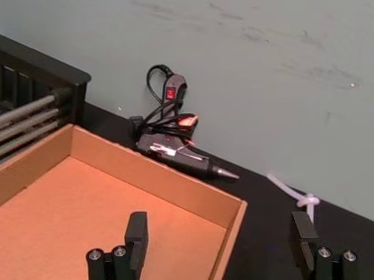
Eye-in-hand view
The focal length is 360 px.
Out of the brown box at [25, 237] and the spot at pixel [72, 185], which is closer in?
The brown box at [25, 237].

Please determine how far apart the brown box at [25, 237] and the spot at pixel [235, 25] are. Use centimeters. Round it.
29 centimeters.

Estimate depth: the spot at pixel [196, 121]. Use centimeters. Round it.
43 centimeters.

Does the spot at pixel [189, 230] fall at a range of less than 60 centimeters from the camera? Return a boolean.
True

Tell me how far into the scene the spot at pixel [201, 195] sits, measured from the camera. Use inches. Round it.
14 inches.

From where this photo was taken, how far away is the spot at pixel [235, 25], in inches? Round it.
15 inches.

